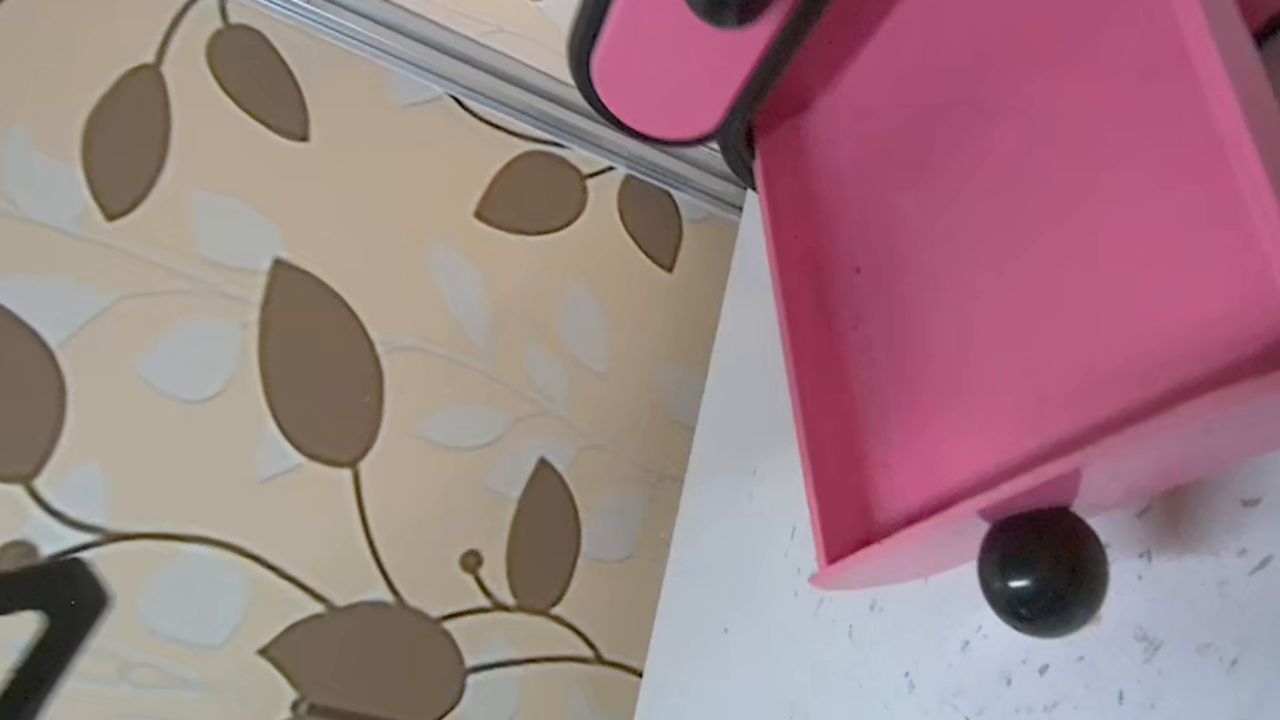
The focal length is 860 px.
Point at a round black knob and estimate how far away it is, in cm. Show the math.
Pixel: (1042, 560)
Endpoints: (980, 584), (1107, 563)
Size in the image = sqrt((1107 - 980)**2 + (584 - 563)**2) = 129 px
Actual size ~ 2.9 cm
Distance = focal length * actual size / size in the image = 860 * 2.9 / 129 = 19.3 cm
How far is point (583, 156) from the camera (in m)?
0.742
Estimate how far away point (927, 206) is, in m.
0.258
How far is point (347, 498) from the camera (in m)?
0.627
